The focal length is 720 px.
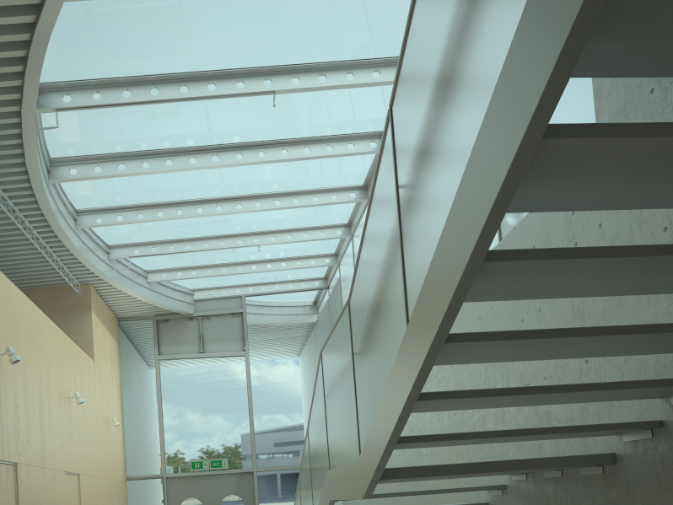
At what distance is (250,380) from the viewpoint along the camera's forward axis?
1585 centimetres

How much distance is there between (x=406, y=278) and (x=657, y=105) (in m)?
1.92

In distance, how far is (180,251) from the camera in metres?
13.0

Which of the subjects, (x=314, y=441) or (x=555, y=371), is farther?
(x=314, y=441)

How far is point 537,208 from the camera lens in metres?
2.45

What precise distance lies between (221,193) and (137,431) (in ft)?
21.3

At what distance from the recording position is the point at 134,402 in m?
15.4

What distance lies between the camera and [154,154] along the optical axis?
32.5 feet

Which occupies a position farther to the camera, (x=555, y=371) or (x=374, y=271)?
(x=555, y=371)

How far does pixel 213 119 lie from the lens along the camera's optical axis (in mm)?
9304

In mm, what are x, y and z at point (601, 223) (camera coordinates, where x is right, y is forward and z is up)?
(1618, 4646, 152)

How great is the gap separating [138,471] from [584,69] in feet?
48.0

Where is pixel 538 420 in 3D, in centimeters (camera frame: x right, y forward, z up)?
(155, 537, -125)

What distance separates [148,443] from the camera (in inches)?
594

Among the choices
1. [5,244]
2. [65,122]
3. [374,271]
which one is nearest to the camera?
[374,271]

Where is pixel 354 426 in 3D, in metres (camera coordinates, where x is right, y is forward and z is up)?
(0.12, 4.45, -1.07)

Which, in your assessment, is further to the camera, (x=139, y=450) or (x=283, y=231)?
(x=139, y=450)

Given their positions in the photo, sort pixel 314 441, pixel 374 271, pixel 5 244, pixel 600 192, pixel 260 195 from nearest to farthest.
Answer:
1. pixel 600 192
2. pixel 374 271
3. pixel 314 441
4. pixel 5 244
5. pixel 260 195

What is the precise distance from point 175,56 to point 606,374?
5.50 metres

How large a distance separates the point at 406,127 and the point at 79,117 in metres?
6.54

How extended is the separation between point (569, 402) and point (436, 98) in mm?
1857

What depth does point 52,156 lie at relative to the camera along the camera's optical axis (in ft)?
31.3

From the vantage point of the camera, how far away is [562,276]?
2.64 m
